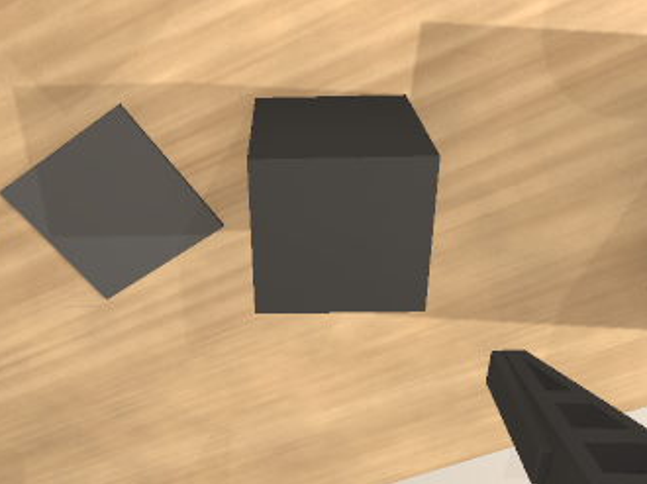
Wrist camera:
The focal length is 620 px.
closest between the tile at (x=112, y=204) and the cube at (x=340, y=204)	the cube
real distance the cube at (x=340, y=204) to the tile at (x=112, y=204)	106 mm
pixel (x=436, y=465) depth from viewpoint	335 mm
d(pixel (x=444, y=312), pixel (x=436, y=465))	97 mm
